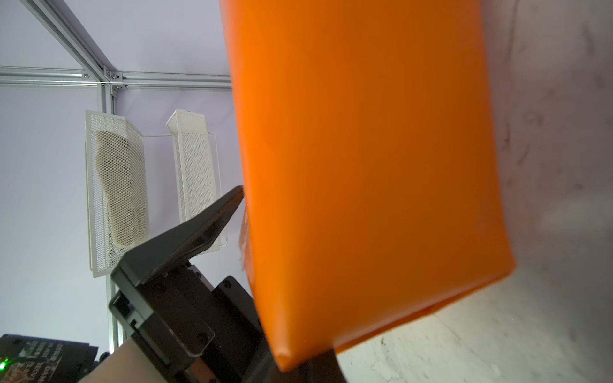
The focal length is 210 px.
Is point (157, 206) more than 100 cm from where the picture was taken? (Y/N)
N
Tell me if point (401, 370) is farther away than point (519, 354). (Y/N)
Y
What's the distance between point (519, 354) and point (147, 213)?
about 68.6 cm
